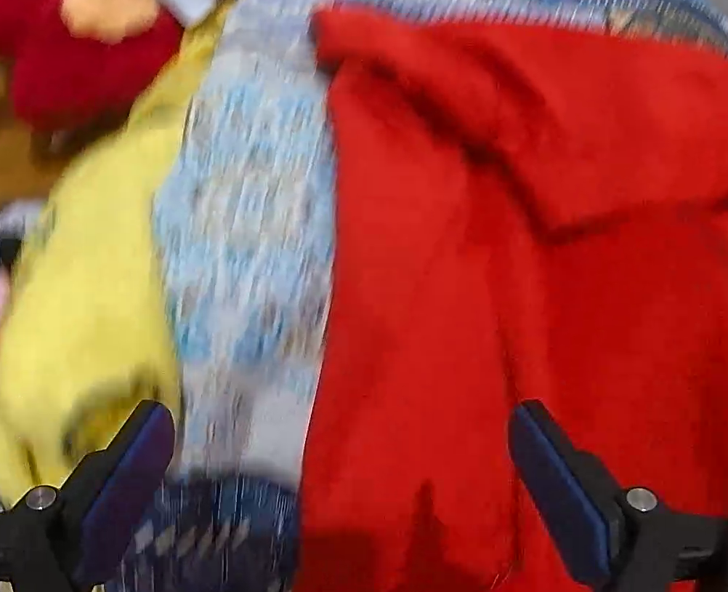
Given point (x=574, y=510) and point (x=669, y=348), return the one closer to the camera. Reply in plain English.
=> Between point (x=669, y=348) and point (x=574, y=510), the nearer to the camera turns out to be point (x=574, y=510).
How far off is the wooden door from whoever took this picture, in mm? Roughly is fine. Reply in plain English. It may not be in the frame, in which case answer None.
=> None
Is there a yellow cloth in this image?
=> yes
